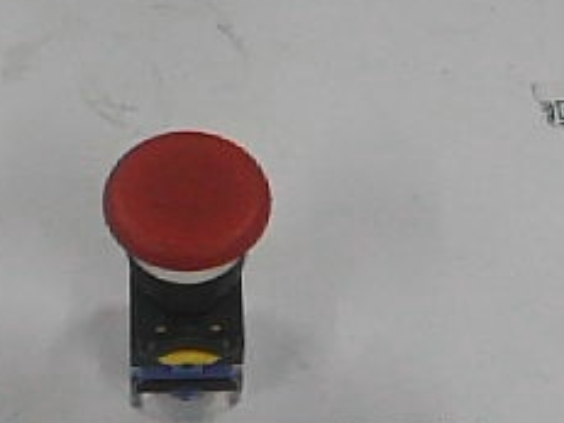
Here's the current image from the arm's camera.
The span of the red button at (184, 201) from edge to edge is 4 cm.
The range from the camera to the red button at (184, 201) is 27 cm.
